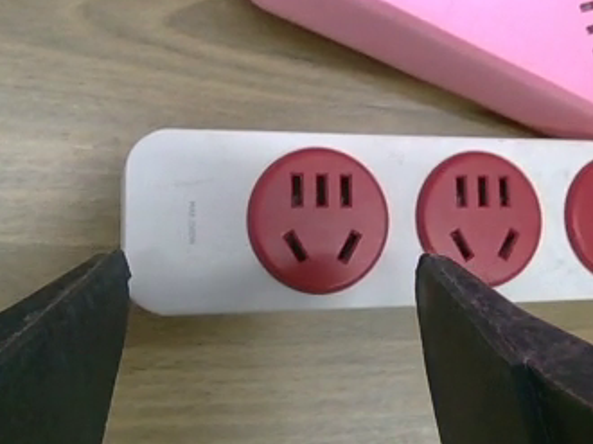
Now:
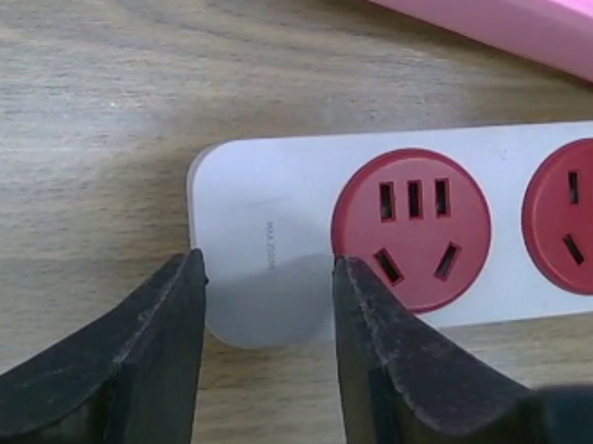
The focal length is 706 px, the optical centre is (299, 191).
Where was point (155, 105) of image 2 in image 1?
[113, 109]
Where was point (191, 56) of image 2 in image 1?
[148, 68]
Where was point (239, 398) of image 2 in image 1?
[175, 378]
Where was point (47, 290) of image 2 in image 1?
[3, 270]
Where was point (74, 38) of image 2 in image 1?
[44, 45]
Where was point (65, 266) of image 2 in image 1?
[22, 250]
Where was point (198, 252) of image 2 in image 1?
moved
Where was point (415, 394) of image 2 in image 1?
on the gripper
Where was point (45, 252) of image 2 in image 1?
[4, 236]
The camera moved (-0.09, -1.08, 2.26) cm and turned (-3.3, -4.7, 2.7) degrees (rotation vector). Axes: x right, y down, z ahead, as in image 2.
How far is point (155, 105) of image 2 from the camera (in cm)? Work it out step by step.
Match in image 1: (113, 109)
Lens distortion: small
Without the rotation = (113, 109) rotated by (3.3, 4.7, -2.7) degrees = (168, 77)
Parallax in y = 77 - 105 = -28 px
Pixels from centre = 77 - 191 = -114 px
Depth = (focal length * move down - pixels from centre * move ahead) / parallax = (706 * (-1.08) - (-114) * 2.26) / (-28) = (-762.48 - (-257.64)) / (-28) = -504.84 / (-28) = 18.0 cm
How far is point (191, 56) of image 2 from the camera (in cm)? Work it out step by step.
Match in image 1: (148, 68)
Lens distortion: small
Without the rotation = (148, 68) rotated by (3.3, 4.7, -2.7) degrees = (200, 34)
Parallax in y = 34 - 56 = -22 px
Pixels from centre = 34 - 191 = -157 px
Depth = (focal length * move down - pixels from centre * move ahead) / parallax = (706 * (-1.08) - (-157) * 2.26) / (-22) = (-762.48 - (-354.82)) / (-22) = -407.66 / (-22) = 18.5 cm
